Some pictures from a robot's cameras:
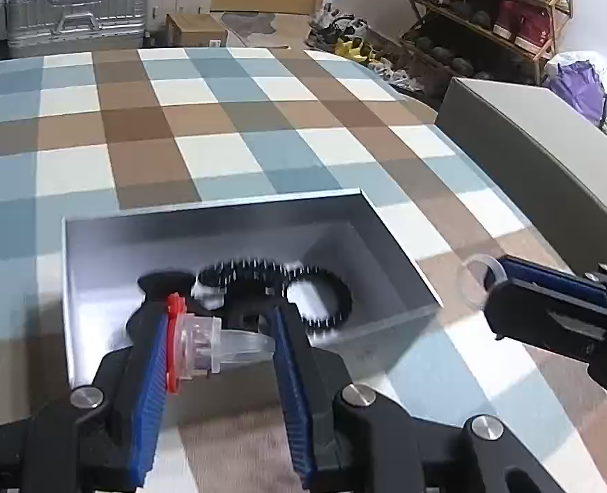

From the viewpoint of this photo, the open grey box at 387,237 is 0.253m away.
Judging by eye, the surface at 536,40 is 1.203m from the camera.
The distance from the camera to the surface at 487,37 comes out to 1.347m.
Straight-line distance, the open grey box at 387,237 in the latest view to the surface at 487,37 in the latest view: 1.473m.
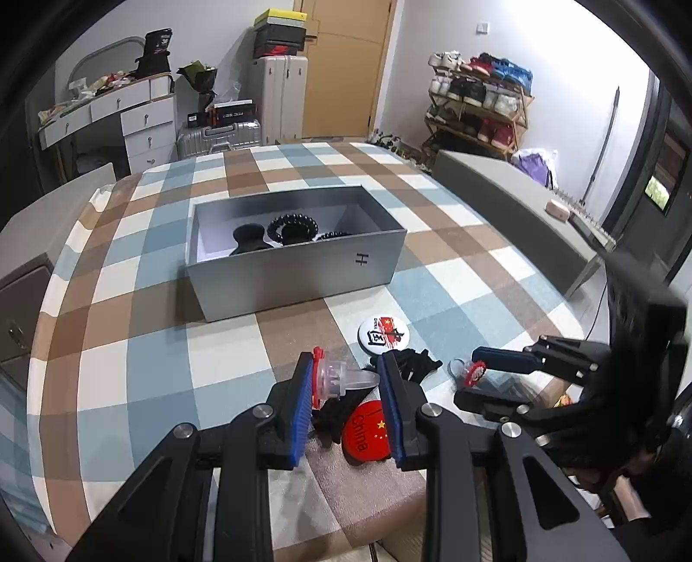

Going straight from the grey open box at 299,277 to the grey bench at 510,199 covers 0.447m.
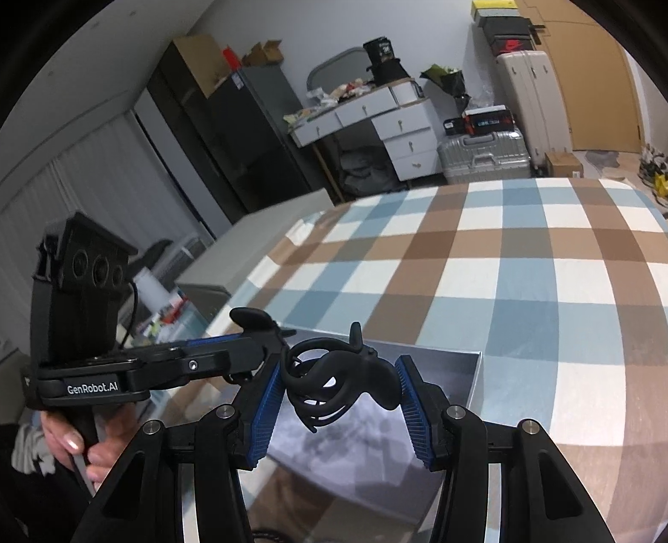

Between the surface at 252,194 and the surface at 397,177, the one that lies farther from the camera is the surface at 252,194.
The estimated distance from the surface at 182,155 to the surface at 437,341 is 3.083m.
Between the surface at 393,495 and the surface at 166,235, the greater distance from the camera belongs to the surface at 166,235.
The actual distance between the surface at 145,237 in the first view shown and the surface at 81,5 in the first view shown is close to 1.270m.
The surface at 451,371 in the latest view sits 0.135m from the camera.
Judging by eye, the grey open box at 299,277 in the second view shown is 0.211m from the camera.
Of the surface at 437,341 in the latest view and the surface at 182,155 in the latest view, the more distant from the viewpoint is the surface at 182,155 in the latest view.
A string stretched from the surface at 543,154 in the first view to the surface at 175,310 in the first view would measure 0.508m.
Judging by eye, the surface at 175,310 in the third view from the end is 0.115m from the camera.
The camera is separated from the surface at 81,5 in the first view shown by 1.057m.
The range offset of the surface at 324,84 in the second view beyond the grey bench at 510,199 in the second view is 1.286m.
